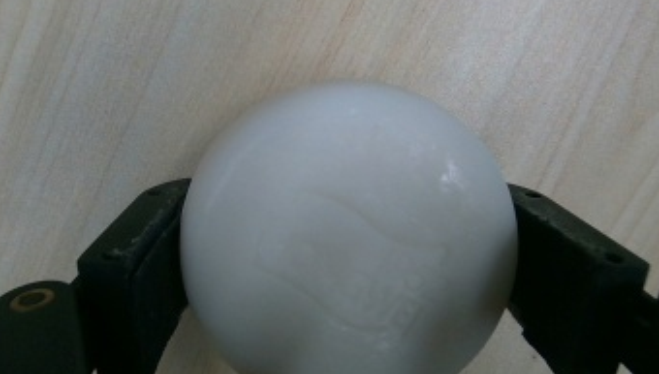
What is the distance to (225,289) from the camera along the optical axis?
0.07 m

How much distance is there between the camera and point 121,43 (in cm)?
9.9

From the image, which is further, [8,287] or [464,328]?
[8,287]

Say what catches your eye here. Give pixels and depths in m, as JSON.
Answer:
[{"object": "white rounded soap bar", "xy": [347, 249], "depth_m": 0.072}]

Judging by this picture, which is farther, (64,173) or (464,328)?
(64,173)

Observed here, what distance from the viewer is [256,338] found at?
0.243 ft

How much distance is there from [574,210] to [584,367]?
0.182 feet

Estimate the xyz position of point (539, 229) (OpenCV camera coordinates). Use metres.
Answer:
(0.039, 0.008, 0.081)

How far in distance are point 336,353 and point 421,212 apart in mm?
29

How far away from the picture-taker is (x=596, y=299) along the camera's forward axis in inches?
2.74

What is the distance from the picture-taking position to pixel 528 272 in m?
0.08

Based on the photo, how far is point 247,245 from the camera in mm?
71

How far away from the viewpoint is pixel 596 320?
2.79 inches

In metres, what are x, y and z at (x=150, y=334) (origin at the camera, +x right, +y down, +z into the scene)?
(-0.030, 0.025, 0.069)

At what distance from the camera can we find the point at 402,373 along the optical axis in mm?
77

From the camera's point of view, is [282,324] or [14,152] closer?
[282,324]

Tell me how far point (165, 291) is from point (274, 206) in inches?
1.06

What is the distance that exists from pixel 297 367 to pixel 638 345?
54 mm
